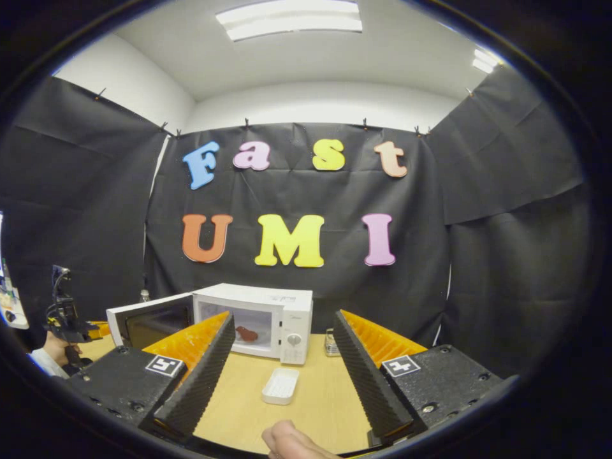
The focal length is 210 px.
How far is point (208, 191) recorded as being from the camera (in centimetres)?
113.9

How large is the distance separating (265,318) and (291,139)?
119.8 cm

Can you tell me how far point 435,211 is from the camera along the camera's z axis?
1.035 m

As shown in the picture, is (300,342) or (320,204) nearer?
(300,342)

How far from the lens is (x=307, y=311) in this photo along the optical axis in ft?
1.831

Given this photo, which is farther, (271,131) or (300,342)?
(271,131)

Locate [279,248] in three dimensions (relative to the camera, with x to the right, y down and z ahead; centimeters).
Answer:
(-14.0, 11.4, 107.1)

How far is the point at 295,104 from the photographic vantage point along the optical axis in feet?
5.527

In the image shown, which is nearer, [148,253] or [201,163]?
[148,253]

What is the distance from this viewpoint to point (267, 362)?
0.548 metres

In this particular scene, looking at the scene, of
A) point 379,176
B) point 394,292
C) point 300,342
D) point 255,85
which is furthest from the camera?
point 255,85

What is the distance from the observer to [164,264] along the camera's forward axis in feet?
3.304

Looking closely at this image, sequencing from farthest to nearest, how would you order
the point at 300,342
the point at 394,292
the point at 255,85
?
1. the point at 255,85
2. the point at 394,292
3. the point at 300,342

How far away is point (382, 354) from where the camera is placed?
0.089 m

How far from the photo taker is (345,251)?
1.048 m

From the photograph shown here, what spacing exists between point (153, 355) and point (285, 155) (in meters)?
1.295

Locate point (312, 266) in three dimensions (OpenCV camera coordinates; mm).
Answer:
(34, 216, 1044)

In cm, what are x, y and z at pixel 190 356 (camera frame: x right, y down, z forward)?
(-6.0, 7.9, 7.7)

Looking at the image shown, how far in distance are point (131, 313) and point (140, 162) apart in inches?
44.63

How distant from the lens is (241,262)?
40.57 inches

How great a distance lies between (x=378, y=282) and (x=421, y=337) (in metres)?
0.518

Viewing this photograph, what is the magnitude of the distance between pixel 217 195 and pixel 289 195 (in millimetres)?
434

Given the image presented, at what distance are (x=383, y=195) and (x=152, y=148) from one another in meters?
1.552
